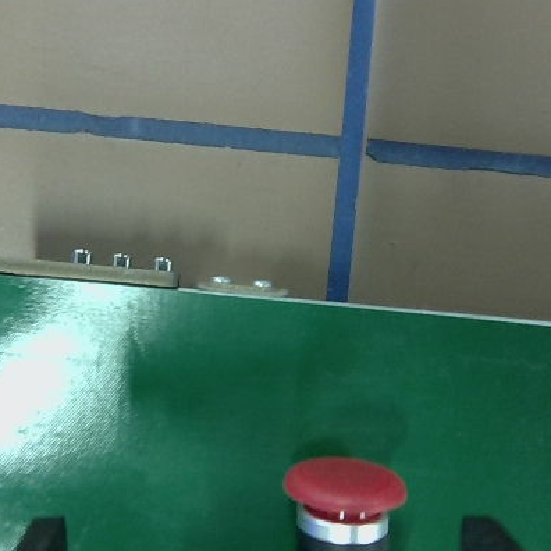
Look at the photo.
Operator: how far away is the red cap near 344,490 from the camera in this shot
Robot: 21.6 centimetres.
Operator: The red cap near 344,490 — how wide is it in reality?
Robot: 2.3 centimetres.
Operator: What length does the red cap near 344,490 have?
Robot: 4.1 centimetres.
